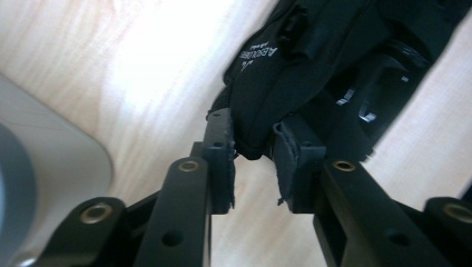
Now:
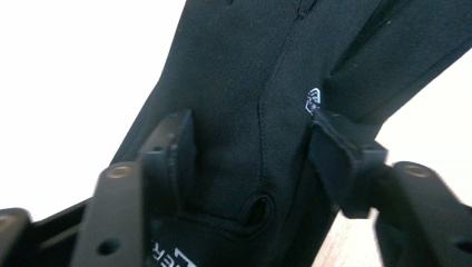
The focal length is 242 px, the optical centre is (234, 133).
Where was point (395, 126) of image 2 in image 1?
[450, 59]
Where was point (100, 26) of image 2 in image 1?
out of view
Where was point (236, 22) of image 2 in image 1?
out of view
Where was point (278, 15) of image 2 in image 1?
out of view
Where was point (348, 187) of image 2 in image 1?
on the gripper
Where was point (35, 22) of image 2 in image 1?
out of view
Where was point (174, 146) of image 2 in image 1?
on the gripper
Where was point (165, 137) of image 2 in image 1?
on the gripper
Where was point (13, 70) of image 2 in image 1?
out of view
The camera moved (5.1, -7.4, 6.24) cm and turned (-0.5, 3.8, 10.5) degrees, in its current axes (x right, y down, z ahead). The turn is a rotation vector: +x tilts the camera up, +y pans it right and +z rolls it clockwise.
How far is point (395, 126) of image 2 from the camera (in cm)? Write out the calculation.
Match in image 1: (450, 59)
Lens distortion: small
With the camera's turn undone = (450, 59) rotated by (0.5, -3.8, -10.5) degrees = (407, 26)
Shift in y = 26 - 126 = -100 px
Pixels from centre = 26 - 133 = -107 px
Depth = (focal length * move down - pixels from centre * move ahead) / shift = (242 * (-7.4) - (-107) * 6.24) / (-100) = (-1790.8 - (-667.68)) / (-100) = -1123.12 / (-100) = 11.2 cm
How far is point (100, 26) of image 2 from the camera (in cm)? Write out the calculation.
Match in image 1: out of view, so can't triangulate
Estimated depth: about 11.1 cm
